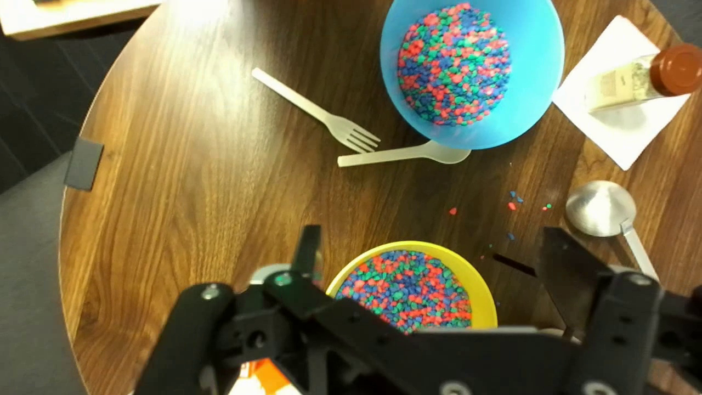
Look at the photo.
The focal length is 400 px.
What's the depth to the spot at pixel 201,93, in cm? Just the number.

41.8

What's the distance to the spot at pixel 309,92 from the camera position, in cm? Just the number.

42.7

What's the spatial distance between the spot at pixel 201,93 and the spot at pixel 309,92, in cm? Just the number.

11.2

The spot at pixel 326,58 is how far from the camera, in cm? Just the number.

42.6

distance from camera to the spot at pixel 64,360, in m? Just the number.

1.046

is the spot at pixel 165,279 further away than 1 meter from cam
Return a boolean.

False

